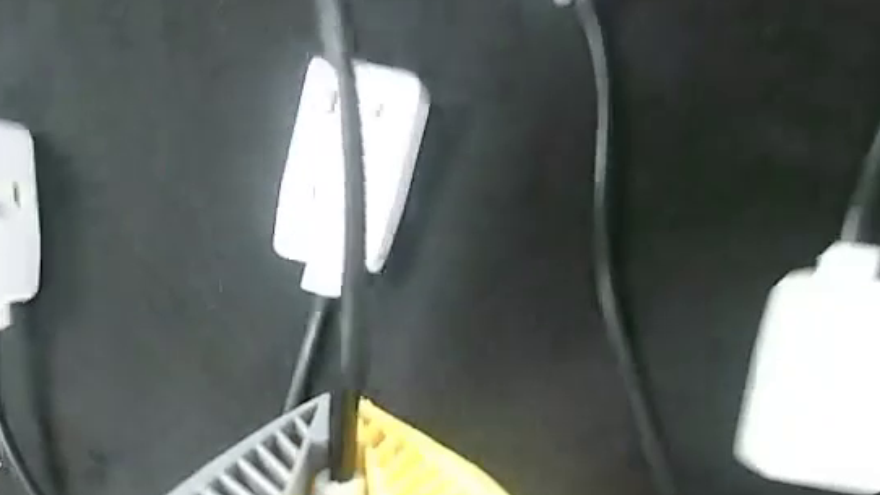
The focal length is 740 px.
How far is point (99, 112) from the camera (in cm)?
21.7
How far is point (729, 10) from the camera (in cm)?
19.3
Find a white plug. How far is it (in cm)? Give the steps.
Position in the image: (823, 424)
Edge pixels: (823, 253), (823, 487)
Span in pixels = 487 - 253 = 234 px
Real span ~ 5.9 cm
Depth = focal length * real span / span in pixels = 740 * 5.9 / 234 = 18.7 cm
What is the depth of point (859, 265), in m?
0.183
